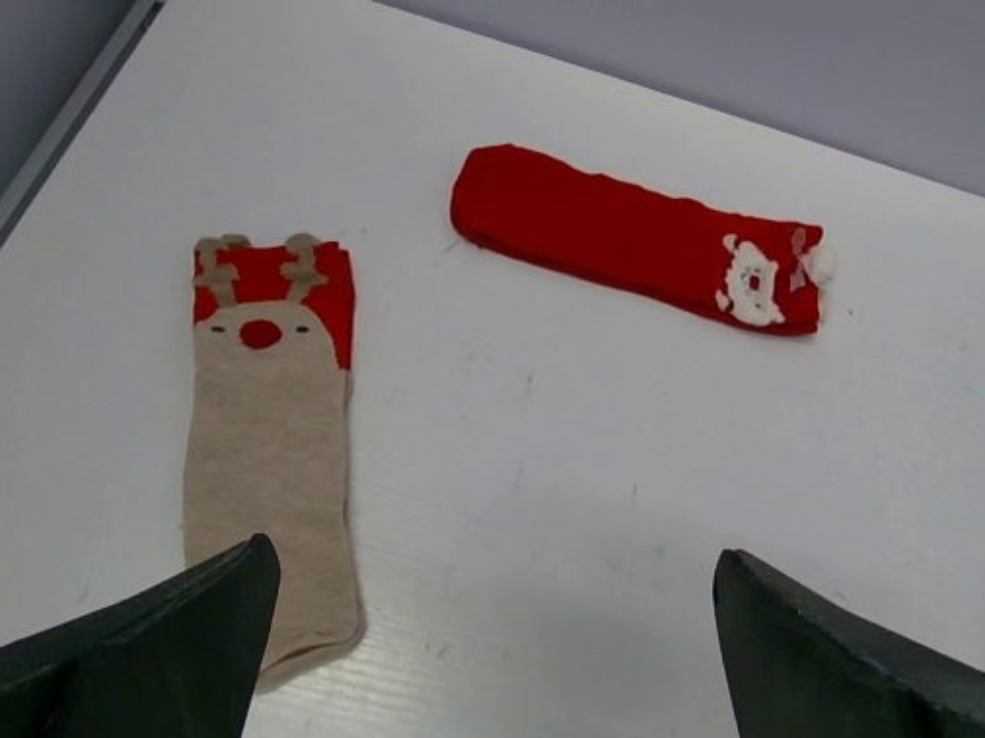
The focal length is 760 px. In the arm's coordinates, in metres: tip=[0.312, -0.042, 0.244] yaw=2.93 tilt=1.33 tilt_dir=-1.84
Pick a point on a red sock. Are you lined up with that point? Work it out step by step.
Red sock: at (742, 271)
Going straight down, the gripper lands at: (415, 717)
Error right in the picture ~ 0.185 m
Error up in the picture ~ 0.272 m
Picture right, in the arm's axes = (cos(yaw), sin(yaw)) = (cos(2.93), sin(2.93)) = (-0.978, 0.210)
Picture up, in the arm's axes = (-sin(yaw), cos(yaw)) = (-0.210, -0.978)
Move = error right * picture right + error up * picture up = 0.185 * (-0.978, 0.210) + 0.272 * (-0.210, -0.978) = (-0.238, -0.227) m
Target = tip + move = (0.312, -0.042) + (-0.238, -0.227) = (0.074, -0.269) m
Length of the move = sqrt((-0.238)**2 + (-0.227)**2) = 0.329 m
Lined up (within 0.02 m)? 0.329 >= 0.02, so no
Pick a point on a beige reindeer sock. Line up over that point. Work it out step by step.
Beige reindeer sock: at (275, 306)
Going straight down, the gripper lands at: (415, 717)
Error right in the picture ~ -0.092 m
Error up in the picture ~ 0.207 m
Picture right, in the arm's axes = (cos(yaw), sin(yaw)) = (cos(2.93), sin(2.93)) = (-0.978, 0.210)
Picture up, in the arm's axes = (-sin(yaw), cos(yaw)) = (-0.210, -0.978)
Move = error right * picture right + error up * picture up = -0.092 * (-0.978, 0.210) + 0.207 * (-0.210, -0.978) = (0.047, -0.222) m
Target = tip + move = (0.312, -0.042) + (0.047, -0.222) = (0.359, -0.264) m
Length of the move = sqrt(0.047**2 + (-0.222)**2) = 0.227 m
Lined up already (within 0.02 m)? 0.227 >= 0.02, so no
